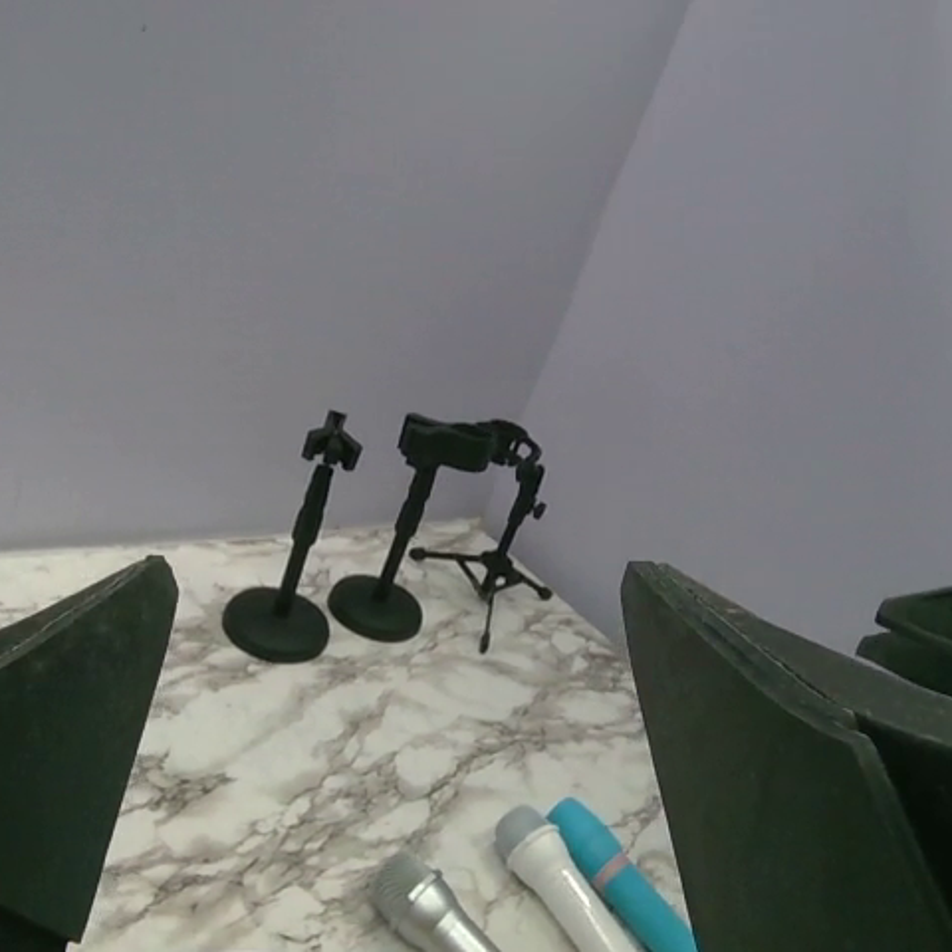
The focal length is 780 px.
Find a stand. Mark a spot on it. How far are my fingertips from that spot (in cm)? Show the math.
Where the fingertips would meet: pixel (402, 583), depth ≈ 14.9 cm
Stand: pixel (379, 609), depth ≈ 87.0 cm
Forward = object depth - fingertip depth = 87.0 - 14.9 = 72.1 cm
Right of the fingertips ≈ -5.6 cm
Down from the fingertips ≈ 12.0 cm
Total distance = sqrt(forward^2 + right^2 + down^2) = sqrt(72.1^2 + (-5.6)^2 + 12.0^2) = 73.3 cm
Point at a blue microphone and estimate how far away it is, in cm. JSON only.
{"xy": [649, 917], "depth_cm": 59.4}
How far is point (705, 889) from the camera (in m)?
0.107
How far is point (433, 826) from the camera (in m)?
0.640
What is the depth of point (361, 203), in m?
0.816
